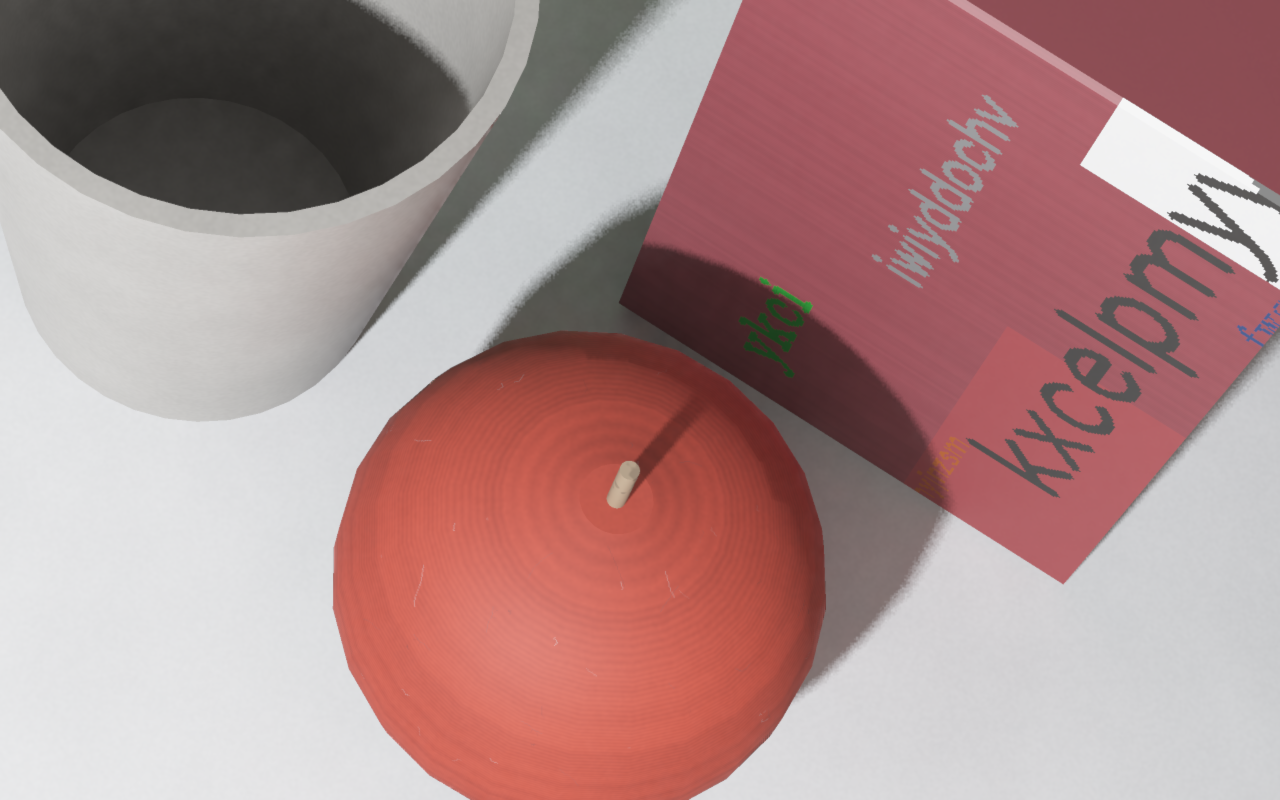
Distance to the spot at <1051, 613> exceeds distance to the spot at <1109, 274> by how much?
7.5 centimetres.
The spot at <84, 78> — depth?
51.7 centimetres.
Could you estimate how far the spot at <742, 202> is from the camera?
49.3 centimetres.
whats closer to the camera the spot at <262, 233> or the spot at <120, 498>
The spot at <262, 233>.
